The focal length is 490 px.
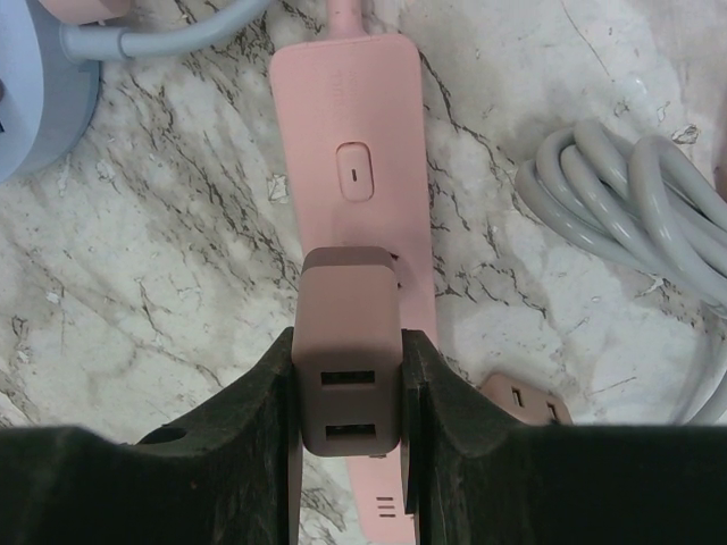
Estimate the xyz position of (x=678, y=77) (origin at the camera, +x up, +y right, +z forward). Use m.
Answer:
(0.063, 0.102, 0.154)

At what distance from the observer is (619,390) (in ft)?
0.71

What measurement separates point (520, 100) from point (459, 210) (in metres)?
0.04

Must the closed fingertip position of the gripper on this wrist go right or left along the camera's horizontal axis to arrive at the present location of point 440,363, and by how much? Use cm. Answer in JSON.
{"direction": "right", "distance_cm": 1.9}

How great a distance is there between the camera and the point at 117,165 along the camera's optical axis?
192 mm

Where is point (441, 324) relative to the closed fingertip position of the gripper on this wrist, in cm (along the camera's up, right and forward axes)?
(-0.3, 3.5, 6.1)

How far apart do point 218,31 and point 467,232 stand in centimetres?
10.8

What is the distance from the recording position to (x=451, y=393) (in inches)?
3.57

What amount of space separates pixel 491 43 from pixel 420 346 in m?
0.10

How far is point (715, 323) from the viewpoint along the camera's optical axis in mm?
195

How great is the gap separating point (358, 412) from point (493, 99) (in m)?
0.11

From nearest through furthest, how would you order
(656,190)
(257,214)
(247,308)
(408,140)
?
(656,190) → (408,140) → (257,214) → (247,308)

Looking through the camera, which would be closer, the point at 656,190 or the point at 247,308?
the point at 656,190

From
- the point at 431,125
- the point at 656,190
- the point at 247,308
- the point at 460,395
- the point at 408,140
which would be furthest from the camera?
the point at 247,308

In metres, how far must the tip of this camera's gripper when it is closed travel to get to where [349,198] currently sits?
0.04

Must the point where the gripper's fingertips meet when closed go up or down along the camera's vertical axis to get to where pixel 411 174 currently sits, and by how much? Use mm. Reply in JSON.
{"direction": "up", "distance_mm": 50}

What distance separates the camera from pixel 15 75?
0.15m

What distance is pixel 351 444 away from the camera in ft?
0.40

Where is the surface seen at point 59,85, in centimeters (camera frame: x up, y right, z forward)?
(5.9, -9.5, 15.7)

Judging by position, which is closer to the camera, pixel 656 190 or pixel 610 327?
pixel 656 190

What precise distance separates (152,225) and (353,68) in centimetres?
11.2

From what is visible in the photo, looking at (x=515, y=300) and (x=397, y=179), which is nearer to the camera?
(x=397, y=179)

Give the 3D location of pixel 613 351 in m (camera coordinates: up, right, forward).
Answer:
(-0.034, 0.108, 0.207)

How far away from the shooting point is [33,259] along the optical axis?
218mm

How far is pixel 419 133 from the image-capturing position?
14.5 cm

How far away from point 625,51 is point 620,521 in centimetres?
16.3

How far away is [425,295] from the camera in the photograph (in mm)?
172
